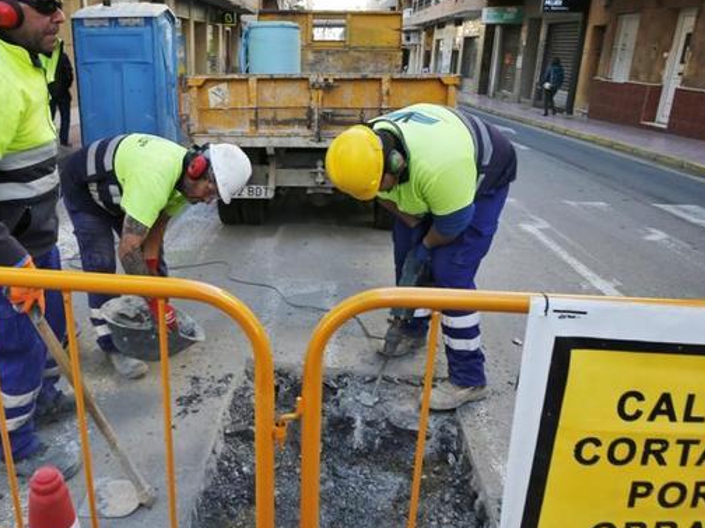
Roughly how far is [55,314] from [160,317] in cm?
168

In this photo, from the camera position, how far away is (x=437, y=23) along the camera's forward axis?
3838cm

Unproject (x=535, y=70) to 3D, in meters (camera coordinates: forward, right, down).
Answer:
(22.67, 6.57, -7.18)

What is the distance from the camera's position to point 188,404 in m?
2.99

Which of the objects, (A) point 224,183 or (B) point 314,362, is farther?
(A) point 224,183

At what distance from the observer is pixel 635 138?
13.6 meters

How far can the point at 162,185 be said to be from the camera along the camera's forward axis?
9.43 feet

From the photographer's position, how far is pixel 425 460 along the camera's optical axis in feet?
9.78

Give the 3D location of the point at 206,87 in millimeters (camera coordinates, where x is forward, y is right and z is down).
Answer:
(5498, -1425, -1719)

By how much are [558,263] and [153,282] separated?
15.5 feet

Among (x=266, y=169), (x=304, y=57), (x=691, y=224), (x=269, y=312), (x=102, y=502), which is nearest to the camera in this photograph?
(x=102, y=502)

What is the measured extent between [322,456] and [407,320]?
3.34 feet

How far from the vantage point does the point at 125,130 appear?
27.5 feet

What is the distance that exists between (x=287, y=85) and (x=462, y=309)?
4.59 m

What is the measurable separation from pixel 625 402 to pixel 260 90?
4.79m

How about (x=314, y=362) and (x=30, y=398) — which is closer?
(x=314, y=362)

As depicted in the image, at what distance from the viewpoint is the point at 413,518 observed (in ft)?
5.67

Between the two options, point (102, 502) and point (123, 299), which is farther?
point (123, 299)

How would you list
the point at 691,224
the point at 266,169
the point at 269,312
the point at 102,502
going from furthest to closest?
the point at 691,224 → the point at 266,169 → the point at 269,312 → the point at 102,502

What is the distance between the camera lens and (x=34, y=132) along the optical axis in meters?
2.16

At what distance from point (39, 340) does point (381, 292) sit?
5.80 ft

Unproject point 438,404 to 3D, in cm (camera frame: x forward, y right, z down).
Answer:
(317, 42, 72)

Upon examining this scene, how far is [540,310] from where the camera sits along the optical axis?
1.47 m
